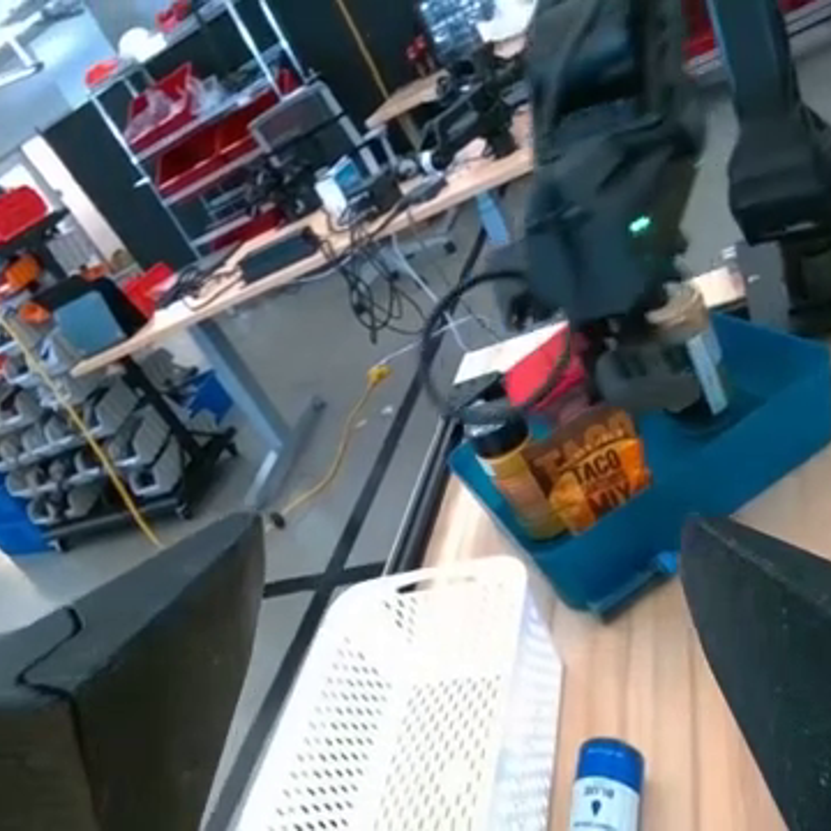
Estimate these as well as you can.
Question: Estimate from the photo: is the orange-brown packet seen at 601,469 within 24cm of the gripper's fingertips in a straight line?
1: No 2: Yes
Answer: 1

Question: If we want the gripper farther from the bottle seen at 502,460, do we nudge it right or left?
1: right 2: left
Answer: 2

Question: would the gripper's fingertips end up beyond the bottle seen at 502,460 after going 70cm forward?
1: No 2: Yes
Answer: 2

